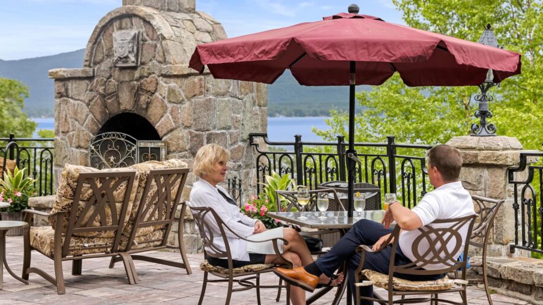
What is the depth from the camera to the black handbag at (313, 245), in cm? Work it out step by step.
Edges: (304, 241), (322, 241)
Physical size parallel to the image plane ≈ 13.2 cm
Size in pixels = 322 - 304 = 18 px
Focal length ≈ 770 px
Depth = focal length × physical size / size in pixels = 770 × 13.2 / 18 = 564.7 cm
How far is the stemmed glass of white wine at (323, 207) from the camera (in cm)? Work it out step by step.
Edges: (322, 192), (322, 219)
Physical size parallel to the image plane ≈ 19.2 cm
Size in pixels = 219 - 192 = 27 px
Depth = focal length × physical size / size in pixels = 770 × 19.2 / 27 = 547.6 cm
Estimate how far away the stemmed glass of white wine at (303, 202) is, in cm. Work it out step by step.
Edges: (303, 185), (303, 219)
Physical size parallel to the image plane ≈ 24.7 cm
Size in pixels = 219 - 185 = 34 px
Depth = focal length × physical size / size in pixels = 770 × 24.7 / 34 = 559.4 cm
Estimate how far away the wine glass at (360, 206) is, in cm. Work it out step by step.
Edges: (359, 191), (359, 217)
Physical size parallel to the image plane ≈ 17.8 cm
Size in pixels = 217 - 191 = 26 px
Depth = focal length × physical size / size in pixels = 770 × 17.8 / 26 = 527.2 cm
